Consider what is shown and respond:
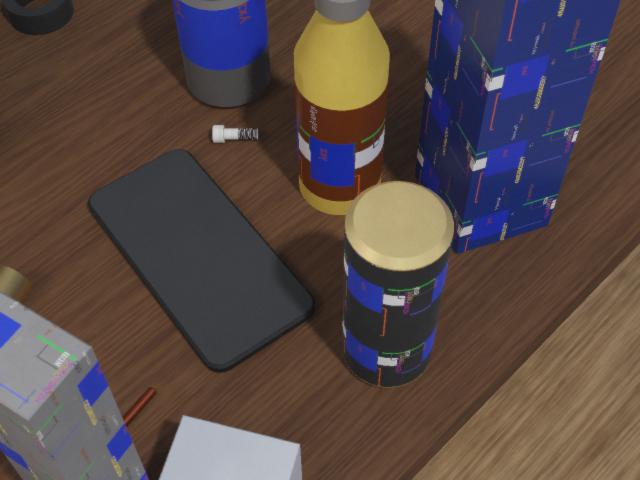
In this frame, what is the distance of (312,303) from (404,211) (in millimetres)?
136

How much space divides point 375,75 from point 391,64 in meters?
0.18

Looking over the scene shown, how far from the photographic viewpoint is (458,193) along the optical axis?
1.890ft

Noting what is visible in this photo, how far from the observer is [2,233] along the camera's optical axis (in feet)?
2.05

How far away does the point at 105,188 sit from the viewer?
2.086ft

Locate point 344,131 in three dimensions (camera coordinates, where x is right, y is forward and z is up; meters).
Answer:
(0.014, 0.563, 0.064)

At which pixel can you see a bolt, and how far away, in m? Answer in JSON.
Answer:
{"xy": [232, 133], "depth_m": 0.660}

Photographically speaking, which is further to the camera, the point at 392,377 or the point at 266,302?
the point at 266,302

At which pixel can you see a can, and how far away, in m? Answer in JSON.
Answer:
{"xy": [393, 280], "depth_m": 0.461}

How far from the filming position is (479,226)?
1.951 ft

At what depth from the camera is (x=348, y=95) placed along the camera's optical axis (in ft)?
1.77

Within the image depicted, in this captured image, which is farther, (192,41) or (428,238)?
(192,41)

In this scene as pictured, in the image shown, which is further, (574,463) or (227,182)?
(574,463)

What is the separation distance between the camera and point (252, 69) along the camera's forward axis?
0.66 meters

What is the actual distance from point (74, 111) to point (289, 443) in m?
0.32

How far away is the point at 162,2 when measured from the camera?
749 mm

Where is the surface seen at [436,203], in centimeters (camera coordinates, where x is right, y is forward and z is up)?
(5.7, 47.0, 1.8)

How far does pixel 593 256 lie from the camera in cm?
61.2

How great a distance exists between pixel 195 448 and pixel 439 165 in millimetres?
230
